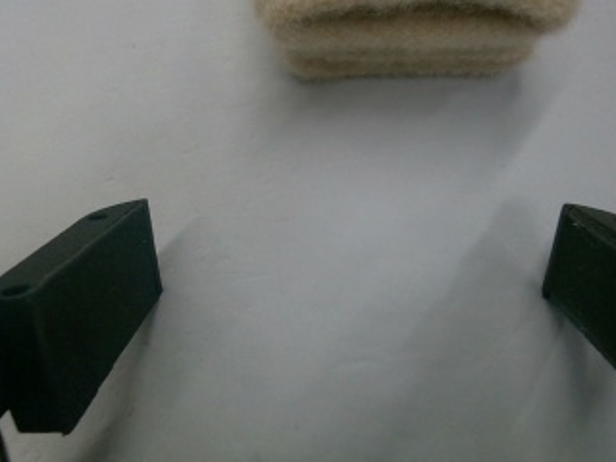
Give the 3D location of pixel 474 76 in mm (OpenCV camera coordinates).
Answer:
(51, -47, 125)

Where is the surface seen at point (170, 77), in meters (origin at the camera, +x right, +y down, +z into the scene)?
(-0.041, -0.045, 0.125)

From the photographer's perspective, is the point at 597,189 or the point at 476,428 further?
the point at 597,189

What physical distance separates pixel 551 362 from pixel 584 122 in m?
0.07

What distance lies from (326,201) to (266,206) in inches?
0.60

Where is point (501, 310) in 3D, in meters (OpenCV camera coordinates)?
(0.045, 0.019, 0.096)

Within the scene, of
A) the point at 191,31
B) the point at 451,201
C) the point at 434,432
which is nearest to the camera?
the point at 434,432

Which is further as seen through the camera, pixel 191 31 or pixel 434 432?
pixel 191 31

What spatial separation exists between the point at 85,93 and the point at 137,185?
0.04 meters

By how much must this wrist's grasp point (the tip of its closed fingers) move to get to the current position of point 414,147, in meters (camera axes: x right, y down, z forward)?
(0.015, -0.025, 0.004)

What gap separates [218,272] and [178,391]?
1.08 inches

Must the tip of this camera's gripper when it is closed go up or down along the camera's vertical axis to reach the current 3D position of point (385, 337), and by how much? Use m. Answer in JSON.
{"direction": "down", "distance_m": 0.022}

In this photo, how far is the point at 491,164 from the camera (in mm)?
112

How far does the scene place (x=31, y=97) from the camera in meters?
0.12

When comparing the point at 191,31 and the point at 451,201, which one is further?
the point at 191,31

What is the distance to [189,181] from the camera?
0.11m

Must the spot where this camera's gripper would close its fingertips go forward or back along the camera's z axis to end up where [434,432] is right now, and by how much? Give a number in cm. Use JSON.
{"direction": "back", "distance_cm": 2.5}

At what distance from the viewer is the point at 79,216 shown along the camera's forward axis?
0.11m

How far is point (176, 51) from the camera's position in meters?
0.13

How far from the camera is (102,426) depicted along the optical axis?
0.286 ft

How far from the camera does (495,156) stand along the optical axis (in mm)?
113

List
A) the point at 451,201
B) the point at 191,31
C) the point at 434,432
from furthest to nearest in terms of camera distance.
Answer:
the point at 191,31 > the point at 451,201 > the point at 434,432

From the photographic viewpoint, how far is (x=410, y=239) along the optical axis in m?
0.10

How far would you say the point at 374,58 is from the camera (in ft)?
0.36

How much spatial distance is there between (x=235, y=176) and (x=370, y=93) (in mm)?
47

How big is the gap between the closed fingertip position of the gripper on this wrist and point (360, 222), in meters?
0.007

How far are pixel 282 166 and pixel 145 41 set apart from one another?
0.206 ft
